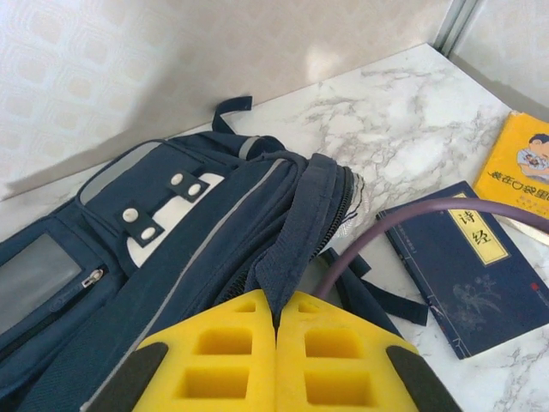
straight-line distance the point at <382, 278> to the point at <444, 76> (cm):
41
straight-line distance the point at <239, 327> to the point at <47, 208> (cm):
46
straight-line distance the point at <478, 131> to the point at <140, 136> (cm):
51
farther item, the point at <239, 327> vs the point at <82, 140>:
point at <82, 140>
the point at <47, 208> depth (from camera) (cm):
43
